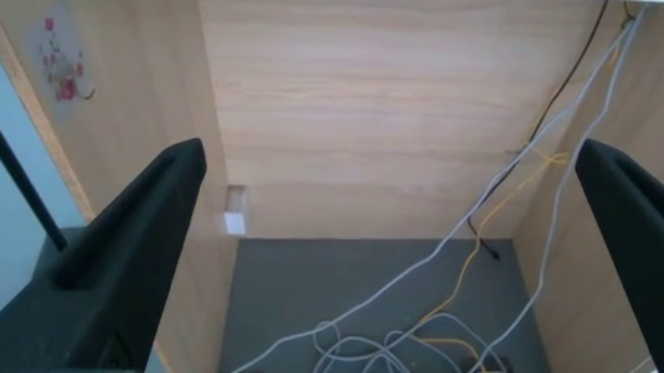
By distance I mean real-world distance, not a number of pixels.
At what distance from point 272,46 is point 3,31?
0.63 metres

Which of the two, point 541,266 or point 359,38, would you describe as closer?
point 359,38

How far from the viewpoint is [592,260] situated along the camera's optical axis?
1.01 meters

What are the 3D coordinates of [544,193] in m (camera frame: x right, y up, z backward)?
(0.528, -0.017, -1.199)

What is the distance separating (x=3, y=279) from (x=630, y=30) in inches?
58.46

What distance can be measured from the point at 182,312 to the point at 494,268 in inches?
33.39

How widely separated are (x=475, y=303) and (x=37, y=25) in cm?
115.6

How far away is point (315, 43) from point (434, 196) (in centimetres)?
53.4

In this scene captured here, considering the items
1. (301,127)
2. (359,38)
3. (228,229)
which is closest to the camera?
(359,38)

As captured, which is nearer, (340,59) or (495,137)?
(340,59)

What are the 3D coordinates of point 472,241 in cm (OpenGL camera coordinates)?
(40.0, -15.6, -138.5)

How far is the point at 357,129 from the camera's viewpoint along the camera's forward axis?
109.6 centimetres

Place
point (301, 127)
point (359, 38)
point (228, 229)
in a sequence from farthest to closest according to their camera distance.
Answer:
point (228, 229)
point (301, 127)
point (359, 38)

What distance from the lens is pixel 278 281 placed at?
1.31 m

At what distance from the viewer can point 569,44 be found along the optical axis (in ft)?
3.08

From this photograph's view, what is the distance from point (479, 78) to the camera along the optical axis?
996mm

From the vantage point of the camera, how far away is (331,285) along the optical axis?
51.27 inches

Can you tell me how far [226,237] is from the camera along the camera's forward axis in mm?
1221

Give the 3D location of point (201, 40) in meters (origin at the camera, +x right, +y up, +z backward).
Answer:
(-0.234, 0.266, -0.910)

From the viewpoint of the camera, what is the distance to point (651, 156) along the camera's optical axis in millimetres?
829

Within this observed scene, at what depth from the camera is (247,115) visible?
1057 millimetres

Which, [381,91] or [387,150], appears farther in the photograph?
[387,150]

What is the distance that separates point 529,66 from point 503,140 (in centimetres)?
20.0
